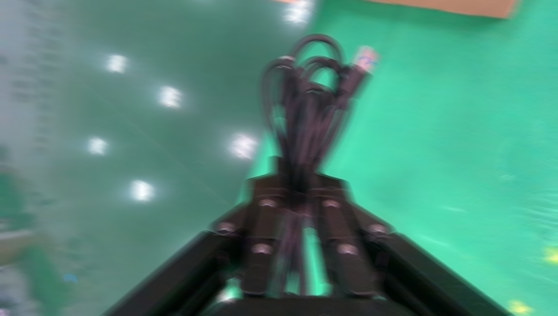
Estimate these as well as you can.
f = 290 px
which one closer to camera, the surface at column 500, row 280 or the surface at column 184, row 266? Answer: The surface at column 184, row 266.
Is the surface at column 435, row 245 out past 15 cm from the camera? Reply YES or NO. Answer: YES.
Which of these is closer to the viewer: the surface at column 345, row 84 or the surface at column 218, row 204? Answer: The surface at column 345, row 84.
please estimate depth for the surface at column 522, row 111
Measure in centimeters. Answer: 26.5 cm.
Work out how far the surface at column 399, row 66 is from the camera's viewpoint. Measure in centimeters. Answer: 31.7 cm.
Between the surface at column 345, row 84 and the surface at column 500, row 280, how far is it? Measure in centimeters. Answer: 27.8 cm.
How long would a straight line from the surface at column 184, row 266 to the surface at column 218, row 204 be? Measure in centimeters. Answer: 40.5 cm.
